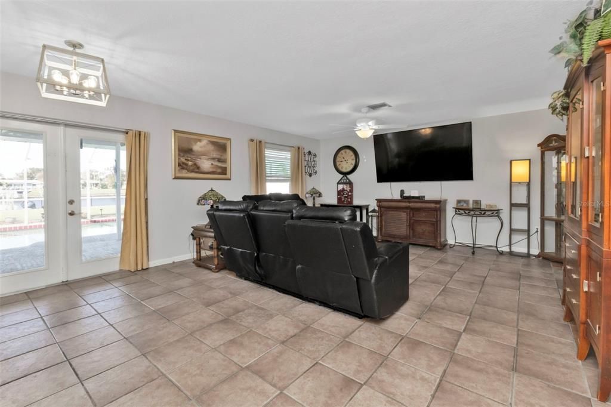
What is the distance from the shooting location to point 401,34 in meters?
2.50

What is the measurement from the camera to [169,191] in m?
4.68

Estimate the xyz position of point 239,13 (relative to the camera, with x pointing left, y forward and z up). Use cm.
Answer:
(52, 218, 148)

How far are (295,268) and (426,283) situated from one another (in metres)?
1.78

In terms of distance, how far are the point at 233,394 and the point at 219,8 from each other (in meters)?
2.67

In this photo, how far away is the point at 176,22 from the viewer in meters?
2.29

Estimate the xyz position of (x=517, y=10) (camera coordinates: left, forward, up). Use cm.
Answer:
(-165, 216, 150)

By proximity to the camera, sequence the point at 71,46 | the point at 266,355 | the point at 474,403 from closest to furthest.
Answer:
1. the point at 474,403
2. the point at 266,355
3. the point at 71,46

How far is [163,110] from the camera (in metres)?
4.59

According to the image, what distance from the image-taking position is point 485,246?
547 cm

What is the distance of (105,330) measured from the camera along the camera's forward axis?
2.46 m

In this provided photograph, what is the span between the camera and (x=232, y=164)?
5.58 m

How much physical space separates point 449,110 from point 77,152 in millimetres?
5828

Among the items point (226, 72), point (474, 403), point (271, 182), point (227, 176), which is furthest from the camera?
point (271, 182)

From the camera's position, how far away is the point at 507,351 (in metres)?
2.07

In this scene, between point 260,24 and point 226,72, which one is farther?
point 226,72

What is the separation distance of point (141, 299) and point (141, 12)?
9.17 ft

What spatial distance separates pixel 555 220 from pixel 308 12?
4651 mm

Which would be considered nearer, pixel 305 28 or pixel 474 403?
pixel 474 403

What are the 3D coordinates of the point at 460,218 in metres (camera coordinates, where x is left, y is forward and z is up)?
(-3.21, 5.79, -0.32)

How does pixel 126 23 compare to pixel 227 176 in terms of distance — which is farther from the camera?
pixel 227 176

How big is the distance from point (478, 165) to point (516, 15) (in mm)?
3743

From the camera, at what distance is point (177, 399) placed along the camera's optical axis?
1627 mm
